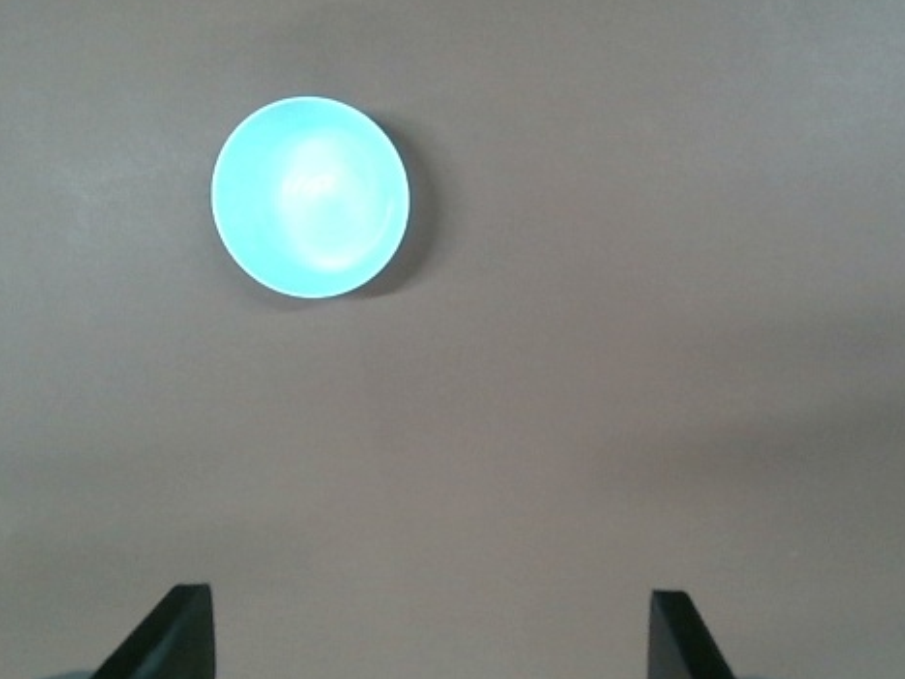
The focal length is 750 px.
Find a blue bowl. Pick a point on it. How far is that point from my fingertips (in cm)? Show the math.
Where the fingertips would meet: pixel (439, 606), depth ≈ 16.4 cm
Blue bowl: pixel (310, 177), depth ≈ 49.1 cm
Ahead = object depth - fingertip depth = 49.1 - 16.4 = 32.7 cm
Right of the fingertips ≈ -10.6 cm
Down from the fingertips ≈ -16.3 cm
Total distance = sqrt(ahead^2 + right^2 + down^2) = sqrt(32.7^2 + (-10.6)^2 + (-16.3)^2) = 38.0 cm
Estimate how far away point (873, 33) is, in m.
0.47
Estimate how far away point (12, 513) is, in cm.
53.4
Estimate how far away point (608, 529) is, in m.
0.53
